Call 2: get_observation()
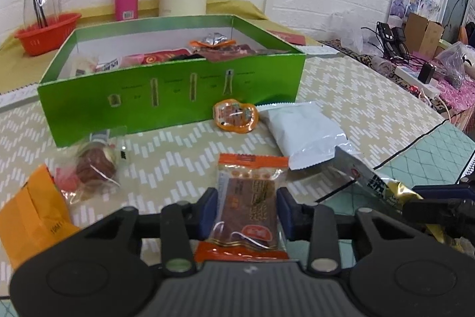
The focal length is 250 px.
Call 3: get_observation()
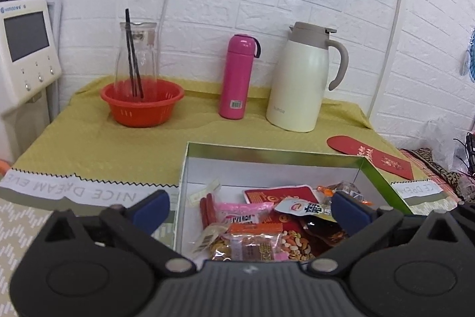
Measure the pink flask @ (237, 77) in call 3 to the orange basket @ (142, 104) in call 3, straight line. 22.9 cm
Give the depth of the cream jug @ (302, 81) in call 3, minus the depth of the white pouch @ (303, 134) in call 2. 33.8 cm
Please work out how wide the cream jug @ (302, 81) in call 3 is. 15.2 cm
